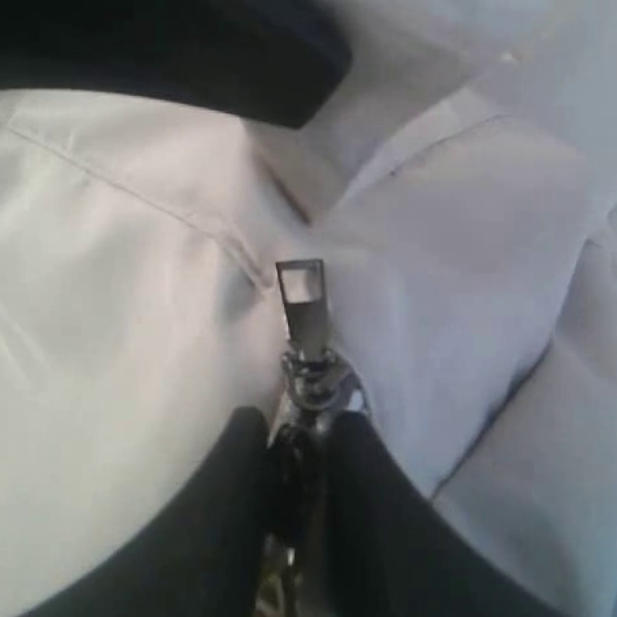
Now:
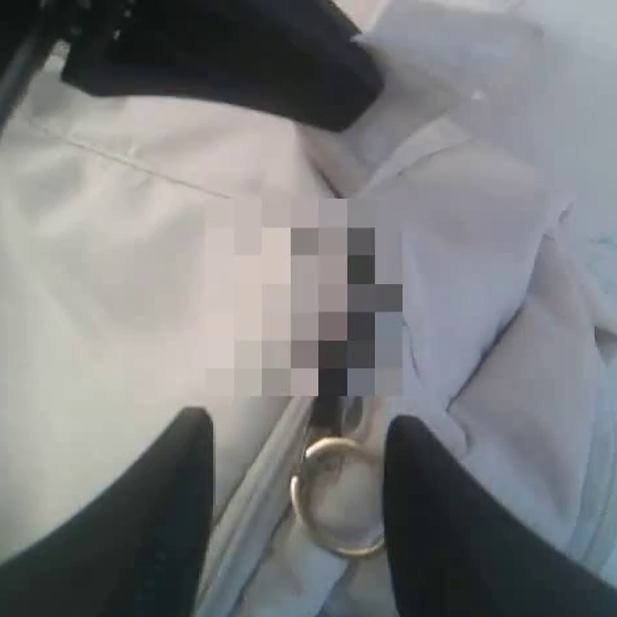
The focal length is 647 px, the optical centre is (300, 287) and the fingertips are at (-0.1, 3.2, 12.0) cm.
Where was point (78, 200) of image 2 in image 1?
[14, 206]
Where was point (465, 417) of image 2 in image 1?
[455, 509]
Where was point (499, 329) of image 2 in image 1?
[516, 378]
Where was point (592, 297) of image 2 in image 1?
out of view
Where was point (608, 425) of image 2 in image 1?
out of view
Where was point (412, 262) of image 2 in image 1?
[397, 298]
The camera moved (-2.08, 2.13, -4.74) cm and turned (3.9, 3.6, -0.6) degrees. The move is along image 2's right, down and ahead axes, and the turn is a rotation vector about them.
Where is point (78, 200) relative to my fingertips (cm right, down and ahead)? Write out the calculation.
In image 1: (14, 206)
Lens distortion: small
Corrected for the turn = (14, 206) rotated by (-3.9, -3.6, 0.6) degrees = (-33, 245)
Shift in x = -33 - 78 = -111 px
Pixels from centre = -33 - 300 = -333 px
Depth = (focal length × move right - pixels from centre × move ahead) / shift = (647 × (-2.08) - (-333) × (-4.74)) / (-111) = (-1345.76 - 1578.42) / (-111) = -2924.18 / (-111) = 26.3 cm
Right of the camera = (x - centre x) × depth / focal length = (78 - 300) × 26.3 / 647 = -9.0 cm
Down from the camera = (y - centre y) × depth / focal length = (200 - 287) × 26.3 / 647 = -3.5 cm
Offset = (right, down, depth) - fingertips = (-9.0, -3.5, 26.3) - (-0.1, 3.2, 12.0) = (-8.9, -6.7, 14.3) cm
Between the fingers? no
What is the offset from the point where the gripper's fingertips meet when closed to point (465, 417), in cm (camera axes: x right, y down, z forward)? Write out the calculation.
In image 1: (455, 509)
Lens distortion: small
Corrected for the turn = (455, 509) rotated by (-3.9, -3.6, 0.6) degrees = (413, 558)
Shift in y = 558 - 417 = 141 px
Pixels from centre = 558 - 287 = 271 px
Depth = (focal length × move down - pixels from centre × move ahead) / shift = (647 × 2.13 - 271 × (-4.74)) / 141 = (1378.11 - (-1284.54)) / 141 = 2662.65 / 141 = 18.9 cm
Right of the camera = (x - centre x) × depth / focal length = (465 - 300) × 18.9 / 647 = 4.8 cm
Down from the camera = (y - centre y) × depth / focal length = (417 - 287) × 18.9 / 647 = 3.8 cm
Offset = (right, down, depth) - fingertips = (4.8, 3.8, 18.9) - (-0.1, 3.2, 12.0) = (4.9, 0.6, 6.9) cm
Between the fingers? no
